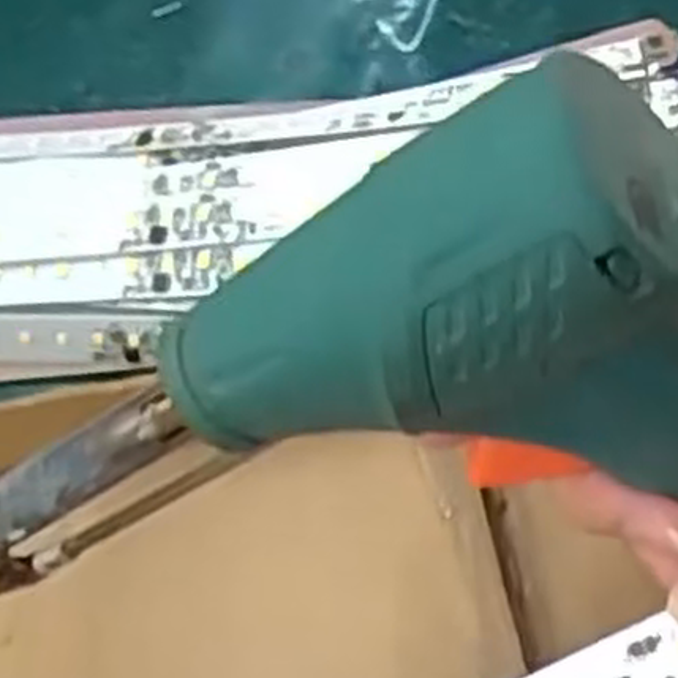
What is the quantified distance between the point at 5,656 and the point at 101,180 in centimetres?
13.4

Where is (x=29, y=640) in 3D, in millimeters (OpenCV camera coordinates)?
(-76, 76, 317)

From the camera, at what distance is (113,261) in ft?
1.127

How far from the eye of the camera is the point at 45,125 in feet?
1.300

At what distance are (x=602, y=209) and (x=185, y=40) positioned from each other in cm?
28.4

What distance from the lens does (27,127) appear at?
1.302ft

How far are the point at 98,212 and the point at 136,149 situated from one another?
27 mm

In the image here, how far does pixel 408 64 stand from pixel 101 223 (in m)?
0.120

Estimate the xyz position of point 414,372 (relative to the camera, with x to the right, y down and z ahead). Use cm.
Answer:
(1.2, 0.5, 18.5)

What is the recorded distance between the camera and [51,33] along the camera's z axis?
442 mm

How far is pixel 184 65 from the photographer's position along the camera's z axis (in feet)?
1.367

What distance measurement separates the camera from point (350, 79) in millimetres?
407

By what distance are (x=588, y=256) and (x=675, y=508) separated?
84mm

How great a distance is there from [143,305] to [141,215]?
25 millimetres

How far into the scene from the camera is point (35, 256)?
0.351m

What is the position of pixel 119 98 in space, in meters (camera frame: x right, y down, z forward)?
(-0.072, -0.080, 0.416)

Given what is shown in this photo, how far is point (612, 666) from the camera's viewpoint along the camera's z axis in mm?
241

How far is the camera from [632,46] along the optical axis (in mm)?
345
